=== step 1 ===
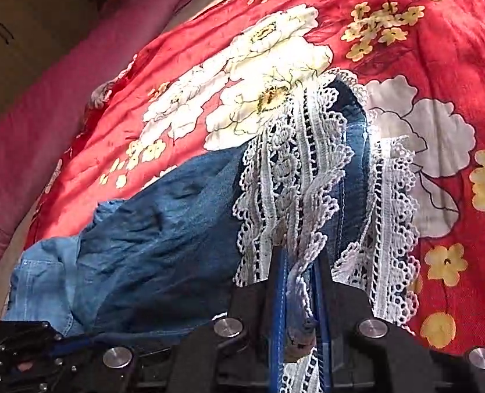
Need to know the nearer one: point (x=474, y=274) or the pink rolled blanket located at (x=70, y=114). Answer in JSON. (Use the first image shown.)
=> {"answer": "point (x=474, y=274)"}
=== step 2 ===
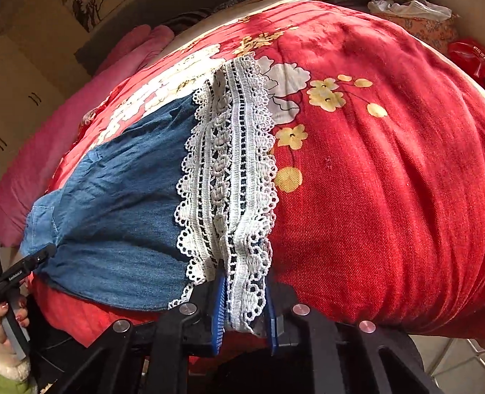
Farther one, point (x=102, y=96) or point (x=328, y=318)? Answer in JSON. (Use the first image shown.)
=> {"answer": "point (x=102, y=96)"}
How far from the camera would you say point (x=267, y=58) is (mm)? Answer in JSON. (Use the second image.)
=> {"answer_mm": 219}
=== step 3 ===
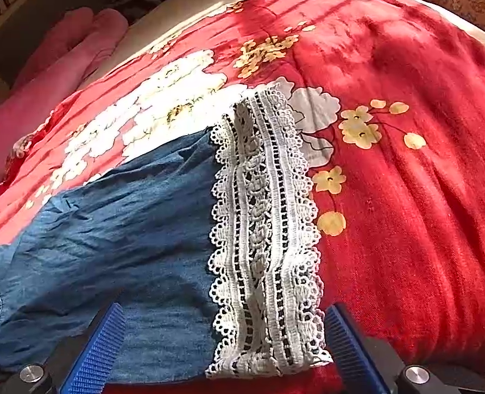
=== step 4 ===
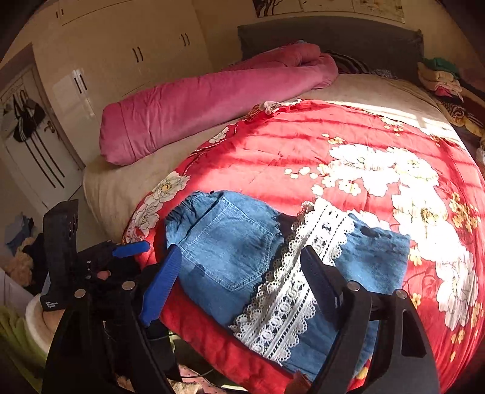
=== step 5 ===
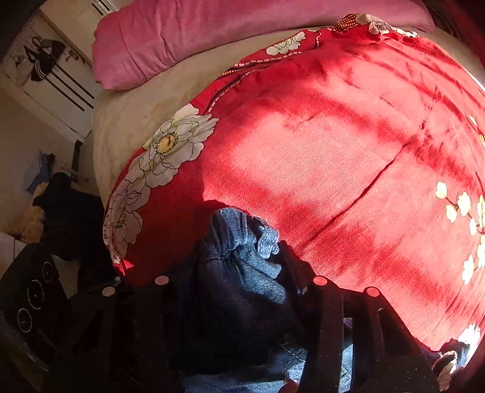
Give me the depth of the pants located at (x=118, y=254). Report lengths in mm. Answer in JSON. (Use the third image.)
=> {"answer_mm": 246}
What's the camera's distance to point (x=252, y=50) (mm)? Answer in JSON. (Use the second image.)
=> {"answer_mm": 265}
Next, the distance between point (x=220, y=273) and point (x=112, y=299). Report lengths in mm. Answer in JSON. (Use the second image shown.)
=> {"answer_mm": 114}
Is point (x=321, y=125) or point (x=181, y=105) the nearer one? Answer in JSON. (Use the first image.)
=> {"answer": "point (x=321, y=125)"}
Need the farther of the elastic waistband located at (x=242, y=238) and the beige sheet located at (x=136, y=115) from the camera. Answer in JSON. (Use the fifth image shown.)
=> {"answer": "beige sheet"}
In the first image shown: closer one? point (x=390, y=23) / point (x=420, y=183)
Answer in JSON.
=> {"answer": "point (x=420, y=183)"}
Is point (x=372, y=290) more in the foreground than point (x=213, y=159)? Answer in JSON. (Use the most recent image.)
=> {"answer": true}
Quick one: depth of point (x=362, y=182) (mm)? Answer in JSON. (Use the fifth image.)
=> {"answer_mm": 115}
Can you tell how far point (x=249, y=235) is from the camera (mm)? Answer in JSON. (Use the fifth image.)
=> {"answer_mm": 108}
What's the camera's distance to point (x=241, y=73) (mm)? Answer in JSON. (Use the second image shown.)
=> {"answer_mm": 158}
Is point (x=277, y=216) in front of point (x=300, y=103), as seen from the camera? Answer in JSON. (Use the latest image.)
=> {"answer": true}
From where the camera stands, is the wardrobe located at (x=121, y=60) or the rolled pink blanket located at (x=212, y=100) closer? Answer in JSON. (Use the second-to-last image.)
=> {"answer": "rolled pink blanket"}
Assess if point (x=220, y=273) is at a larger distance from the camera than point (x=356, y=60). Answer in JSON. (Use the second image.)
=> {"answer": false}
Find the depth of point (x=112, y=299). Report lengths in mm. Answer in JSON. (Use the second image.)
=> {"answer_mm": 141}
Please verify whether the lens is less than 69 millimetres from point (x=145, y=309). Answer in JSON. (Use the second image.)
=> {"answer": false}
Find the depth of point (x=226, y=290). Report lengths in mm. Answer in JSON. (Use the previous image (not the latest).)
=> {"answer_mm": 220}
